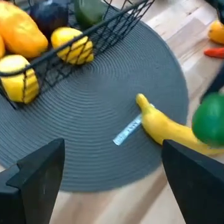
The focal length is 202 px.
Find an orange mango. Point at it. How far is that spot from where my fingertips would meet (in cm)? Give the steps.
Where the fingertips would meet: pixel (117, 149), depth: about 11.0 cm
Orange mango: pixel (16, 28), depth: about 28.7 cm
Ahead = object depth - fingertip depth = 28.7 - 11.0 = 17.7 cm
Right of the fingertips: about -12.7 cm
Down from the fingertips: about -14.2 cm
Distance = sqrt(ahead^2 + right^2 + down^2) = sqrt(17.7^2 + (-12.7)^2 + (-14.2)^2) = 26.0 cm
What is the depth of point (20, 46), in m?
0.293
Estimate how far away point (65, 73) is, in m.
0.322
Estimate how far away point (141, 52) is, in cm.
38.0
